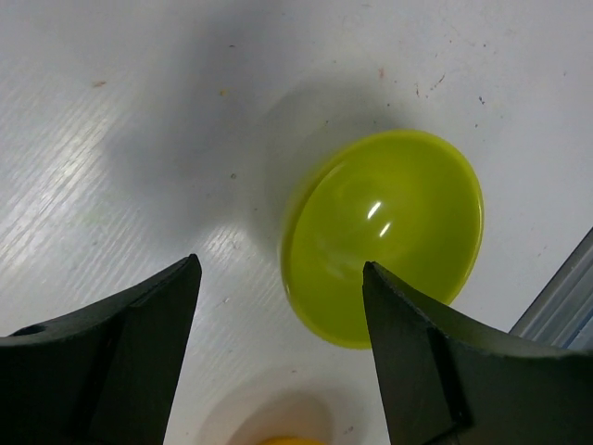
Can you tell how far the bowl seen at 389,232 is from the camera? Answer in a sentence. From where the picture was taken, the bowl seen at 389,232 is about 0.219 m away.
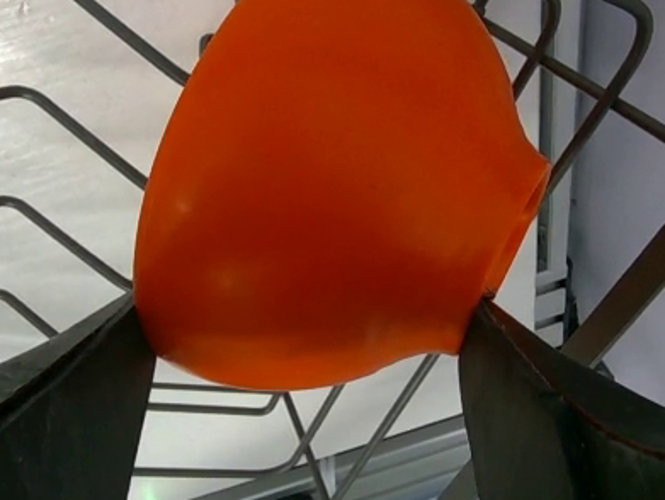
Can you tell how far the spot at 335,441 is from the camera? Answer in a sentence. From where the picture was taken, the spot at 335,441 is about 0.375 m away.
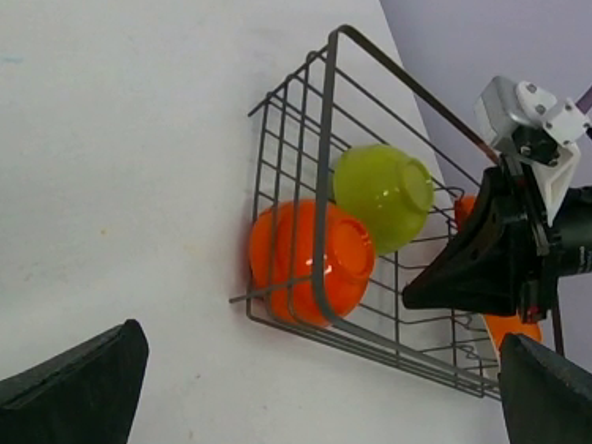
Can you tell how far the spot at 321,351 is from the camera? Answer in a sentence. From where the picture was taken, the spot at 321,351 is about 0.543 m away.
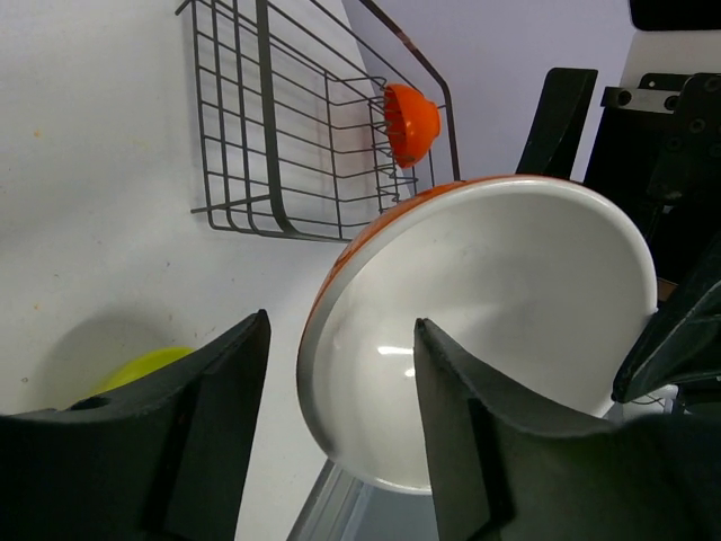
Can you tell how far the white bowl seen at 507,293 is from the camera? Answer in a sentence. From where the picture was taken, the white bowl seen at 507,293 is about 0.156 m away.
